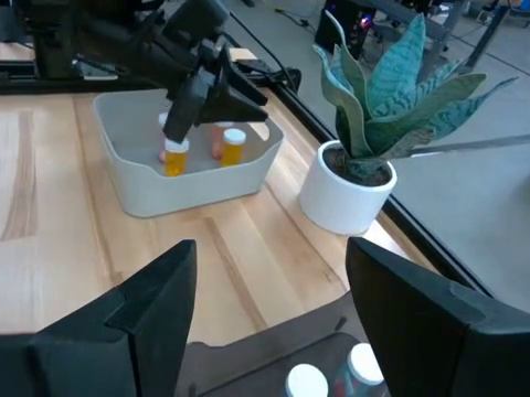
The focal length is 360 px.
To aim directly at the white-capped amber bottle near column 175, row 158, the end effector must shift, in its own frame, down.
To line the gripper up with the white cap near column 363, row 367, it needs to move 70 mm right.
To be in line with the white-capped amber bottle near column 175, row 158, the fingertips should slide 88 mm left.
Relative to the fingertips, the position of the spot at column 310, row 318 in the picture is lower.
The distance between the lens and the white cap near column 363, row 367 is 242 mm.
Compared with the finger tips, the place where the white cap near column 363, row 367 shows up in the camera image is lower.
